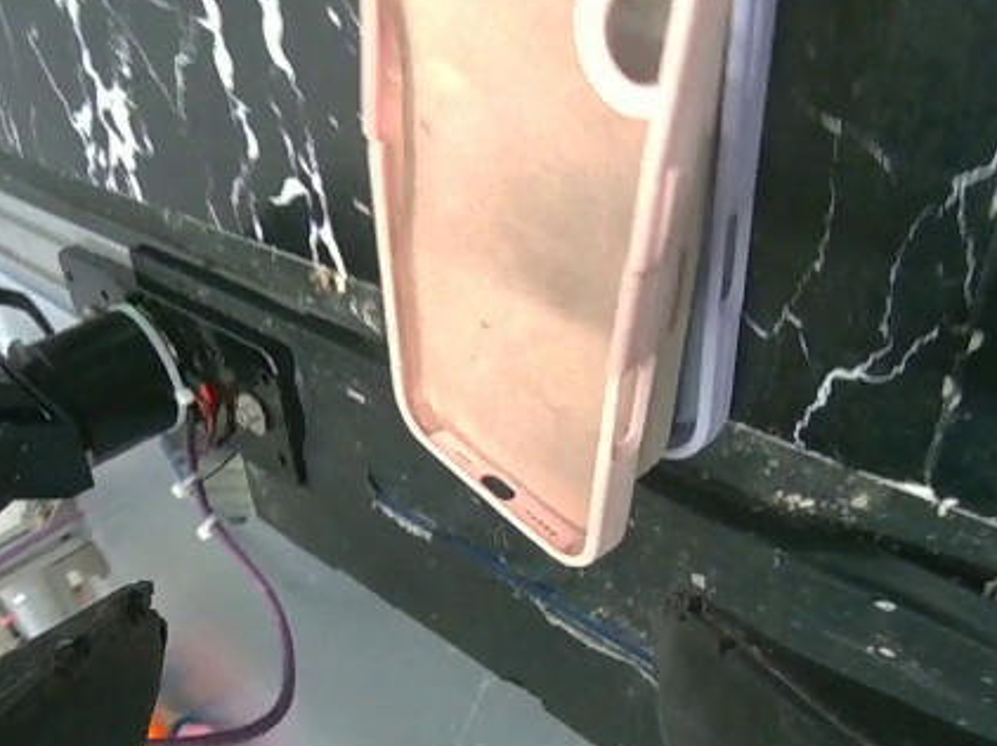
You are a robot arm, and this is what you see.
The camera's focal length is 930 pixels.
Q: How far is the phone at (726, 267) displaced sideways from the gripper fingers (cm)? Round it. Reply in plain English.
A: Seen from the wrist camera, the phone at (726, 267) is offset from the fingertips by 7 centimetres right.
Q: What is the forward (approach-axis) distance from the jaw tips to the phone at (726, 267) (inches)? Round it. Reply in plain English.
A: Along where the gripper points, the separation between its tips and the phone at (726, 267) is 3 inches.
